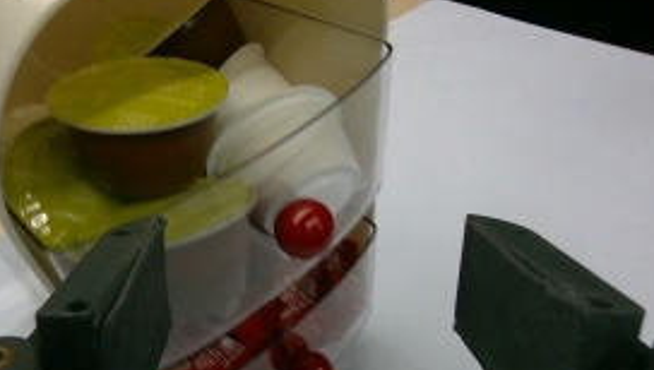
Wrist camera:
I'd like the distance from the camera to point (x=496, y=154). Give it in millimetres.
Answer: It's roughly 393 mm from the lens.
Point (x=412, y=42) is it farther from camera than point (x=578, y=219)? True or false?
Answer: true
Find the depth of point (x=268, y=97). Give it in millimetres.
Answer: Looks like 178 mm.
Please report the distance between the lens and point (x=407, y=138). Give it in millimetres.
Answer: 412 mm or so.
Find the depth of point (x=470, y=176). Give it in millimetres.
Answer: 375 mm.
what depth is point (x=10, y=282) at
Give it in millimetres.
Answer: Approximately 310 mm.
Straight-line distance, point (x=496, y=154) to point (x=407, y=138), in millimetres?
Answer: The distance is about 65 mm.
Determine the distance from point (x=412, y=42) to point (x=470, y=176). Give it in millimetres.
Answer: I'd say 209 mm.
